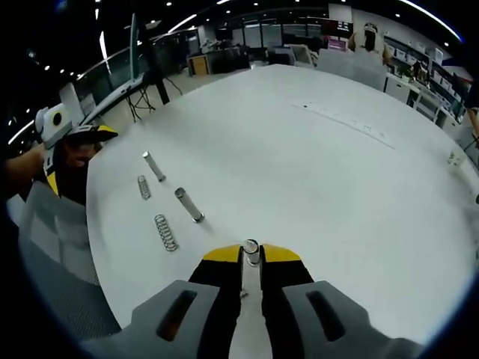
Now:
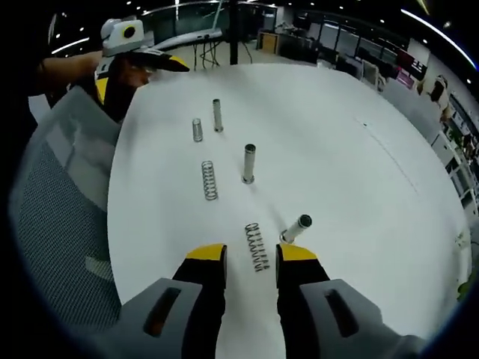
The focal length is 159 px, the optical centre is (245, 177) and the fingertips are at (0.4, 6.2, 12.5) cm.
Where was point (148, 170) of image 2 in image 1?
[117, 240]
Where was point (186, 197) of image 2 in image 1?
[153, 255]
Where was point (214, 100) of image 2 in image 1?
[145, 157]
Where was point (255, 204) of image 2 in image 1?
[212, 240]
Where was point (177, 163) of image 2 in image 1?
[136, 226]
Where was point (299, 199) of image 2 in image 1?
[257, 217]
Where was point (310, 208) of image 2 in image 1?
[271, 221]
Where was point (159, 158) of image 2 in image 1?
[122, 226]
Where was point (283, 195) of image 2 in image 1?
[237, 220]
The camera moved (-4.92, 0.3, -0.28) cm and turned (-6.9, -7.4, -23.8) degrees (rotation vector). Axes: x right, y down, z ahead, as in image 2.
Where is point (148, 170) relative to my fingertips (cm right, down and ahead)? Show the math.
Match in image 1: (117, 240)
Lens distortion: too large to triangulate
Estimated depth ≈ 20.8 cm
Right of the camera ≈ -14.7 cm
Down from the camera ≈ -1.1 cm
Offset = (right, down, depth) − fingertips = (-14.7, -1.1, 20.8) − (0.4, 6.2, 12.5) = (-15.1, -7.3, 8.3) cm
Is that point where the fingertips would close? no
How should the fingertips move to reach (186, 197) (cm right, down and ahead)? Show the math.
Match in image 1: (153, 255)
Lens distortion: too large to triangulate
Estimated depth ≈ 18.6 cm
Right of the camera ≈ -7.3 cm
Down from the camera ≈ 2.5 cm
Offset = (right, down, depth) − fingertips = (-7.3, 2.5, 18.6) − (0.4, 6.2, 12.5) = (-7.7, -3.7, 6.1) cm
Is that point where the fingertips would close? no
